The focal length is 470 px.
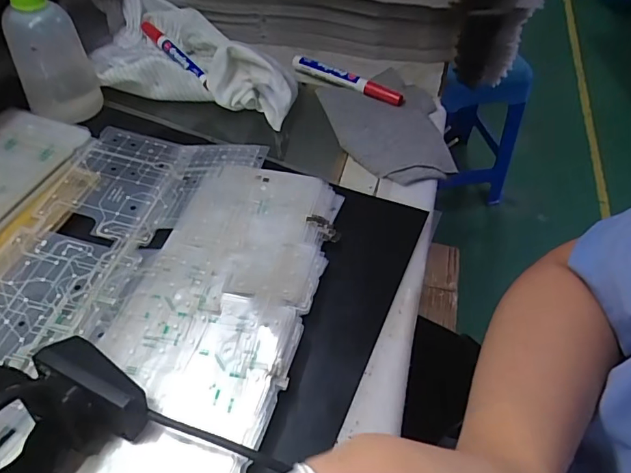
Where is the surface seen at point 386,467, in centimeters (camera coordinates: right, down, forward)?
(2.7, 8.6, 17.5)

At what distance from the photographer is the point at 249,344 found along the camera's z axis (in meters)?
0.310

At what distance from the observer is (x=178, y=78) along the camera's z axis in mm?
492

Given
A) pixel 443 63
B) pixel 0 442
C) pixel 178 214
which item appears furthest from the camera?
pixel 443 63

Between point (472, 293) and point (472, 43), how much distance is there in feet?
3.020

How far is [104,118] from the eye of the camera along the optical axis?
1.637 ft

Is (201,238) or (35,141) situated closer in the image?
(201,238)

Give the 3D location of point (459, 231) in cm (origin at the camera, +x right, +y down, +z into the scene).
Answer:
(49.2, -1.7, 158.5)

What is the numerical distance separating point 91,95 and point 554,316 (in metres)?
0.483

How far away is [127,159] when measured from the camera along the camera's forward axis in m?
0.435

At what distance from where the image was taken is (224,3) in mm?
589

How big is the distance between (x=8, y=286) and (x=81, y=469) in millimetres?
152

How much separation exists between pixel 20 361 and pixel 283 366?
172mm

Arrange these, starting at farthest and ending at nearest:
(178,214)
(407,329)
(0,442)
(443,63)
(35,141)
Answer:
1. (443,63)
2. (35,141)
3. (178,214)
4. (407,329)
5. (0,442)

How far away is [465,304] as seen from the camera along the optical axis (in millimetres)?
1314

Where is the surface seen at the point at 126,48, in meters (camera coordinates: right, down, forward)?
(-0.227, -0.226, 0.561)

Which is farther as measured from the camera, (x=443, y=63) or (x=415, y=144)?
(x=443, y=63)

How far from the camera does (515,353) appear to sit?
11.75 inches

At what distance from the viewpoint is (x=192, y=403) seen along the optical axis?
0.947 ft

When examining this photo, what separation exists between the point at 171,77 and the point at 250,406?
35.8cm

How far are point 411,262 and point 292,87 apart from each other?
0.242 metres

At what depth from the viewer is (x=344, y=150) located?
475 millimetres

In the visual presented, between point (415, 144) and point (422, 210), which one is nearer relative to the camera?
point (422, 210)
